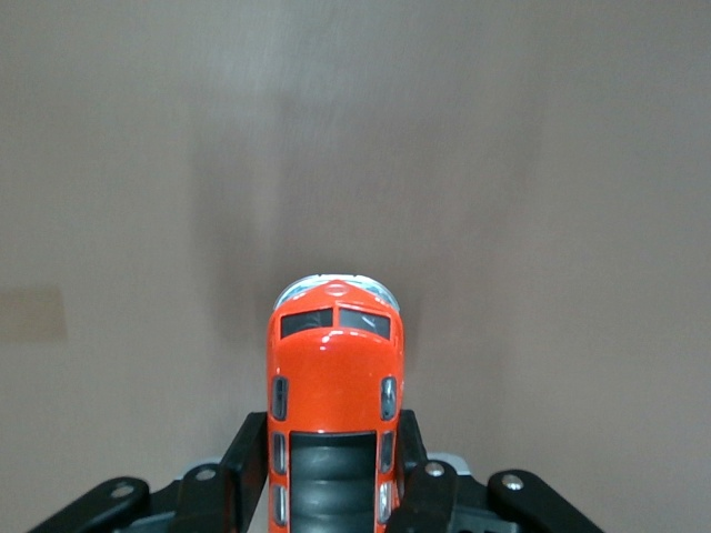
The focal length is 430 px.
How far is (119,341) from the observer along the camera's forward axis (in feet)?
0.56

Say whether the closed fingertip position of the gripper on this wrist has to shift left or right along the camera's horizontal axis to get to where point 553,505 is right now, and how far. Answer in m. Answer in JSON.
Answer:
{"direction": "right", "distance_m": 0.055}

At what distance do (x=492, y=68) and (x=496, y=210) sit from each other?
56 millimetres

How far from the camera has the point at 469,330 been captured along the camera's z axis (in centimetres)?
18.1

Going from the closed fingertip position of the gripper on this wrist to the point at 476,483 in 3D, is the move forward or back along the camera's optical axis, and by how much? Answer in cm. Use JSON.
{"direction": "back", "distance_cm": 4.6}

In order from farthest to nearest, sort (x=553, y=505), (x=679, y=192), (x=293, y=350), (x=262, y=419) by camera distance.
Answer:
(x=679, y=192) → (x=262, y=419) → (x=293, y=350) → (x=553, y=505)

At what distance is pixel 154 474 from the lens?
6.99 inches

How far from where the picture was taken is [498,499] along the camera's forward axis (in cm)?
10.3

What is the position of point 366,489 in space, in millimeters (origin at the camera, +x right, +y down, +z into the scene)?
(2, 67, 132)

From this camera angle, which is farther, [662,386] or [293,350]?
[662,386]

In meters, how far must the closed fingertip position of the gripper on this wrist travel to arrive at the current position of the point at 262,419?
0.03

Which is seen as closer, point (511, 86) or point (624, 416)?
point (511, 86)

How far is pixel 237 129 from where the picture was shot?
0.16m

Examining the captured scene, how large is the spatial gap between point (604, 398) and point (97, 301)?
0.22 metres

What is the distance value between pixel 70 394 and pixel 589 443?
22.2 centimetres

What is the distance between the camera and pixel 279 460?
0.13m

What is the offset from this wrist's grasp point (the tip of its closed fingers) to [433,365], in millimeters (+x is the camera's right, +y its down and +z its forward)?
(42, -22, 18)

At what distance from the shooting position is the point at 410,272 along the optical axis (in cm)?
17.6

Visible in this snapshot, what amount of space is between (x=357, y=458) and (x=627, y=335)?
0.13m

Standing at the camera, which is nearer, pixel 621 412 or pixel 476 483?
pixel 476 483

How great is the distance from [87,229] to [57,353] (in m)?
0.05

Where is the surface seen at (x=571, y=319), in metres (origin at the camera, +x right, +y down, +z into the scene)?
(0.091, 0.021, 0.184)

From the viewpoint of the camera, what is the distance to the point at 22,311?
0.17m

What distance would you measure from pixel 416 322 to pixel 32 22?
0.589ft

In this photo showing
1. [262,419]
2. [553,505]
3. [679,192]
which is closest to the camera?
[553,505]

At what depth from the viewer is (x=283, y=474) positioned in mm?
132

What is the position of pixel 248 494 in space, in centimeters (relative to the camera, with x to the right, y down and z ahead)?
(-3.4, 6.8, 13.0)
